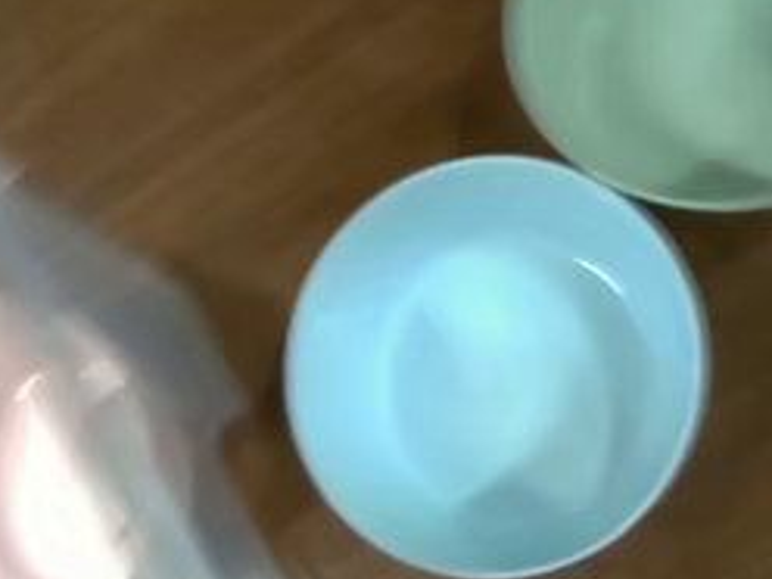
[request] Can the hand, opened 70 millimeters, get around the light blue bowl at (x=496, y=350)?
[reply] No.
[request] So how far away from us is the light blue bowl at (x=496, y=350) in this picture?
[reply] About 329 millimeters.
